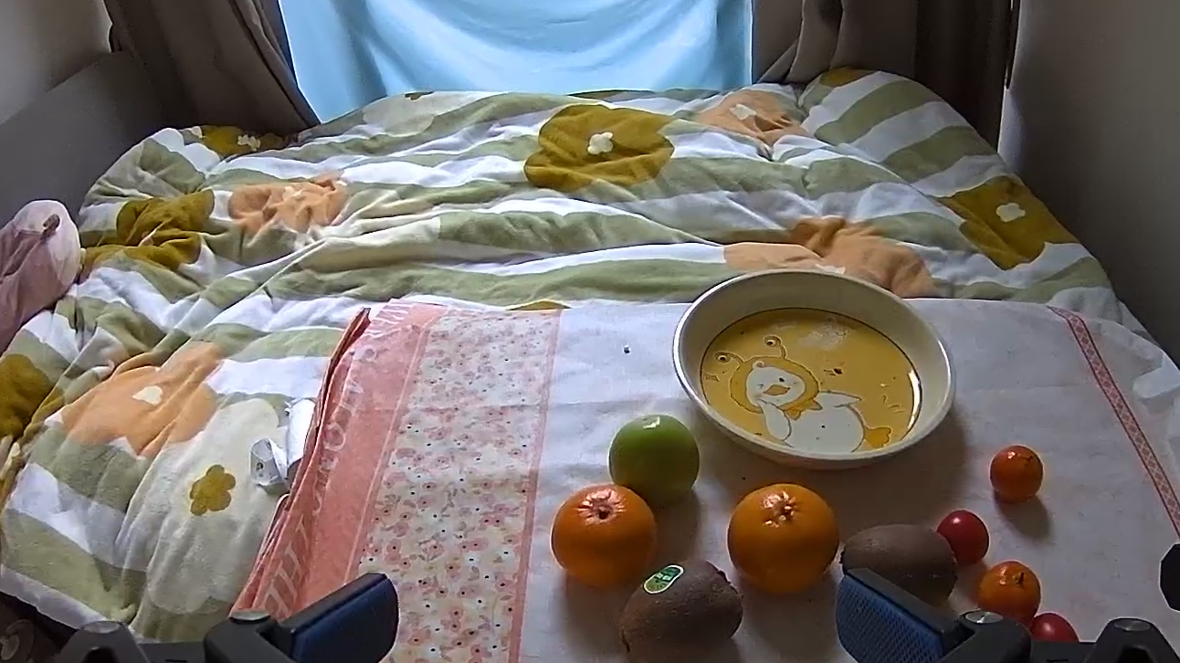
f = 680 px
Q: Measured horizontally, which side edge of the photo is a shorter distance from the small orange fruit seen at [781, 530]: right or left?
A) left
B) right
A: B)
Q: If the small orange fruit seen at [781, 530] gets towed away from the middle of the image, which side goes first, right or left?
A) left
B) right
A: B)
